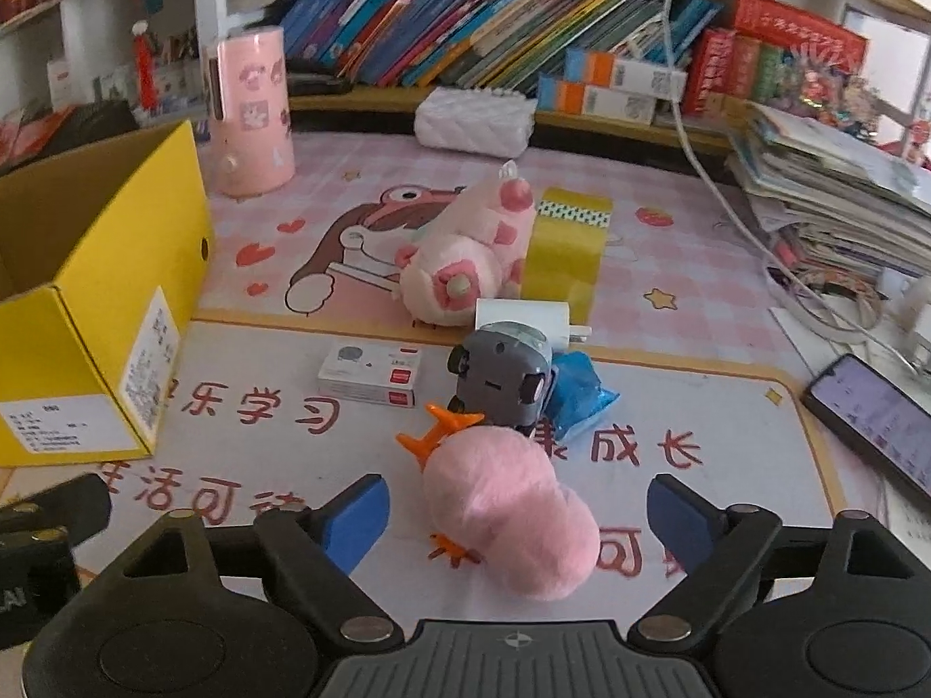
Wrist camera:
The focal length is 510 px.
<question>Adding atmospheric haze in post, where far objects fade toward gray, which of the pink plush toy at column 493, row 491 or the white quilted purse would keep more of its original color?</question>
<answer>the pink plush toy</answer>
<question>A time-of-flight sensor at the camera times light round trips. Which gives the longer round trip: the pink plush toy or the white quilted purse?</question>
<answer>the white quilted purse</answer>
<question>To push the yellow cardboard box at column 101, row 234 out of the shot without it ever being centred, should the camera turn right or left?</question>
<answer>right</answer>
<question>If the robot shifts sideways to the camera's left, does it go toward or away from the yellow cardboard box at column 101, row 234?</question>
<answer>toward</answer>
